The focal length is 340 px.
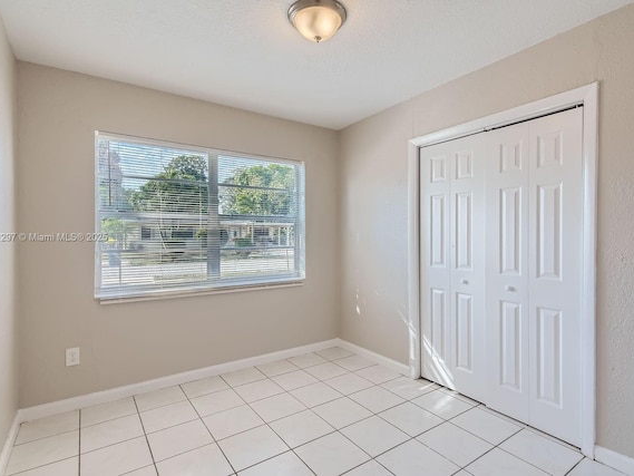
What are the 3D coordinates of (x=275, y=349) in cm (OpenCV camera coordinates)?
(-42, 114, 350)

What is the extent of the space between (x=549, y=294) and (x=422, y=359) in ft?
4.10

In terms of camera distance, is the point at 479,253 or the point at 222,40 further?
the point at 479,253

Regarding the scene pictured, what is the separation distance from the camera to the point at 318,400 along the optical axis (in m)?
2.64

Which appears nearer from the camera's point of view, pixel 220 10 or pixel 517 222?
pixel 220 10

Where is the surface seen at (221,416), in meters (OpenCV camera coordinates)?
(-0.68, 1.26, 2.42)

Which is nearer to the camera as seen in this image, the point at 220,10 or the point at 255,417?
the point at 220,10

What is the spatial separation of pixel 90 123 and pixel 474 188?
2943mm

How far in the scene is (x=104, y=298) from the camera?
8.64 ft

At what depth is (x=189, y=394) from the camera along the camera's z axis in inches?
109

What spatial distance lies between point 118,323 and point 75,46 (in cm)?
197

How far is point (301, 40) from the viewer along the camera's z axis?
2.13m

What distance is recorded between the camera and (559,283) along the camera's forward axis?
2.08 m

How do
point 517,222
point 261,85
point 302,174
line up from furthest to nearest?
1. point 302,174
2. point 261,85
3. point 517,222

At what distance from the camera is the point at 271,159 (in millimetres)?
3495

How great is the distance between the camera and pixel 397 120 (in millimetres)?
3150

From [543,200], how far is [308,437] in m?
2.13

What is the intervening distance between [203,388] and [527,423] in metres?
2.43

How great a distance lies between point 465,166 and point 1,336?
10.6ft

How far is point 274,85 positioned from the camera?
9.06 ft

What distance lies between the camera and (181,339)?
297cm

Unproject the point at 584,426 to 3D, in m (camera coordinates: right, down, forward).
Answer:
(1.55, 1.09, 1.93)

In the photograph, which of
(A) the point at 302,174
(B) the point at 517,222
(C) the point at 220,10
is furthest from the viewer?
(A) the point at 302,174
